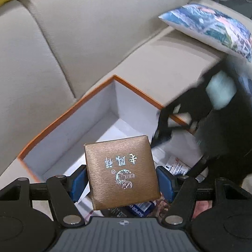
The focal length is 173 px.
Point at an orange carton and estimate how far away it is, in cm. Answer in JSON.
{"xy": [67, 123], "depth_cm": 26.5}
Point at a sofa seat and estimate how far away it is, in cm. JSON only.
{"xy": [169, 61], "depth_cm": 47.6}
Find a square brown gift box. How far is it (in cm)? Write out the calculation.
Pixel: (121, 171)
Endpoints: (88, 178), (155, 167)
Apparent size = √((155 − 88)² + (178 − 167)²) = 68 px
True size ≈ 5.3 cm
Distance = focal length × true size ÷ apparent size = 173 × 5.3 ÷ 68 = 13.5 cm
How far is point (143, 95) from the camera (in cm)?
26.8
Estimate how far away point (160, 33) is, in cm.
55.5
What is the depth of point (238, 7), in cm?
70.9
